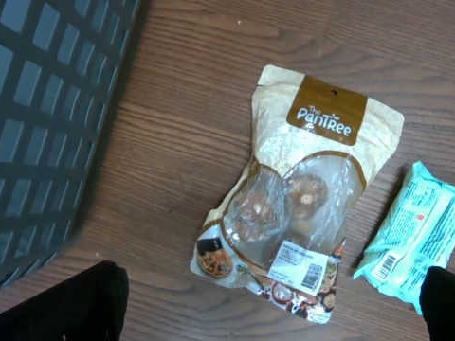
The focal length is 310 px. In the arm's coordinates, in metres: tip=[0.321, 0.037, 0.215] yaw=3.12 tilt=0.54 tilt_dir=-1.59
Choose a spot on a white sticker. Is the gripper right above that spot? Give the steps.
White sticker: at (299, 264)
Going straight down, the gripper lands at: (269, 225)
Error right in the picture ~ 0.027 m
Error up in the picture ~ -0.035 m
Picture right, in the arm's axes = (cos(yaw), sin(yaw)) = (cos(3.12), sin(3.12)) = (-1.000, 0.022)
Picture up, in the arm's axes = (-sin(yaw), cos(yaw)) = (-0.022, -1.000)
Move = error right * picture right + error up * picture up = 0.027 * (-1.000, 0.022) + (-0.035) * (-0.022, -1.000) = (-0.026, 0.036) m
New position = tip + move = (0.321, 0.037) + (-0.026, 0.036) = (0.295, 0.073) m
Distance to move = sqrt((-0.026)**2 + 0.036**2) = 0.044 m
Lined up (within 0.02 m)? 0.044 >= 0.02, so no
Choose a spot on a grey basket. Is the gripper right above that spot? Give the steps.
Grey basket: at (47, 45)
Going straight down, the gripper lands at: (269, 225)
Error right in the picture ~ -0.140 m
Error up in the picture ~ 0.117 m
Picture right, in the arm's axes = (cos(yaw), sin(yaw)) = (cos(3.12), sin(3.12)) = (-1.000, 0.022)
Picture up, in the arm's axes = (-sin(yaw), cos(yaw)) = (-0.022, -1.000)
Move = error right * picture right + error up * picture up = -0.140 * (-1.000, 0.022) + 0.117 * (-0.022, -1.000) = (0.137, -0.120) m
New position = tip + move = (0.321, 0.037) + (0.137, -0.120) = (0.458, -0.083) m
Distance to move = sqrt(0.137**2 + (-0.120)**2) = 0.182 m
Lined up (within 0.02 m)? 0.182 >= 0.02, so no
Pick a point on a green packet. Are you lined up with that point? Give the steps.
Green packet: at (435, 209)
Going straight down, the gripper lands at: (269, 225)
Error right in the picture ~ 0.156 m
Error up in the picture ~ 0.015 m
Picture right, in the arm's axes = (cos(yaw), sin(yaw)) = (cos(3.12), sin(3.12)) = (-1.000, 0.022)
Picture up, in the arm's axes = (-sin(yaw), cos(yaw)) = (-0.022, -1.000)
Move = error right * picture right + error up * picture up = 0.156 * (-1.000, 0.022) + 0.015 * (-0.022, -1.000) = (-0.156, -0.012) m
New position = tip + move = (0.321, 0.037) + (-0.156, -0.012) = (0.165, 0.025) m
Distance to move = sqrt((-0.156)**2 + (-0.012)**2) = 0.156 m
Lined up (within 0.02 m)? 0.156 >= 0.02, so no
